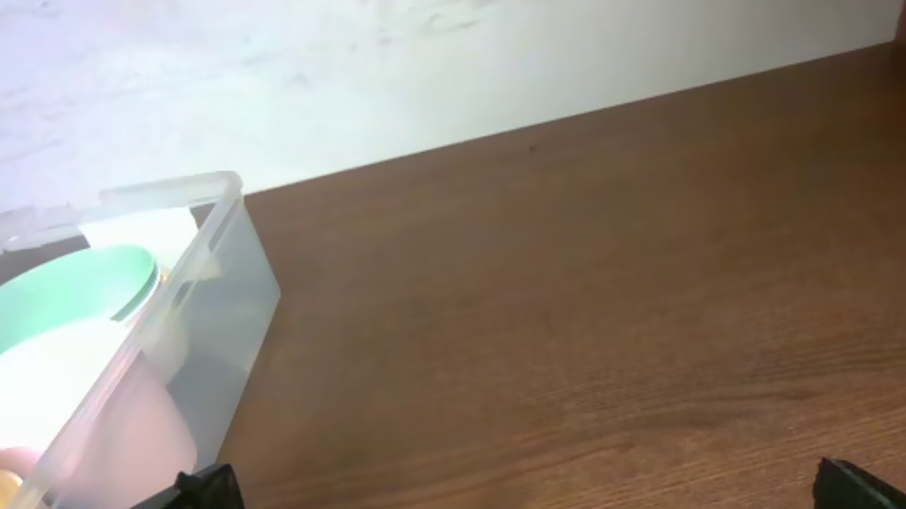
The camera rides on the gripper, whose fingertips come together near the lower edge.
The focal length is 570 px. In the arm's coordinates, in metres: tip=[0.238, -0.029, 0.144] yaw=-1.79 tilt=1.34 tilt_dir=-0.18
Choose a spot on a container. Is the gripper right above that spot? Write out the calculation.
Container: pixel (141, 431)
Where the gripper would land: below the image
Error right in the image ≈ -0.187 m
Error up in the image ≈ 0.107 m
Image right, in the arm's axes = (cos(yaw), sin(yaw)) = (cos(-1.79), sin(-1.79)) = (-0.217, -0.976)
Image up, in the arm's axes = (-sin(yaw), cos(yaw)) = (0.976, -0.217)
Move = error right × image right + error up × image up = -0.187 × (-0.217, -0.976) + 0.107 × (0.976, -0.217) = (0.145, 0.159) m
Goal = tip + move = (0.238, -0.029) + (0.145, 0.159) = (0.383, 0.130) m
Distance to move = √(0.145² + 0.159²) = 0.215 m
Lined up (within 0.02 m)? 0.215 ≥ 0.02, so no
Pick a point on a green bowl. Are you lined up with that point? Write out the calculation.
Green bowl: pixel (94, 283)
Where the gripper would land: below the image
Error right in the image ≈ -0.310 m
Error up in the image ≈ 0.251 m
Image right, in the arm's axes = (cos(yaw), sin(yaw)) = (cos(-1.79), sin(-1.79)) = (-0.217, -0.976)
Image up, in the arm's axes = (-sin(yaw), cos(yaw)) = (0.976, -0.217)
Move = error right × image right + error up × image up = -0.310 × (-0.217, -0.976) + 0.251 × (0.976, -0.217) = (0.312, 0.248) m
Goal = tip + move = (0.238, -0.029) + (0.312, 0.248) = (0.550, 0.219) m
Distance to move = √(0.312² + 0.248²) = 0.399 m
Lined up (within 0.02 m)? 0.399 ≥ 0.02, so no
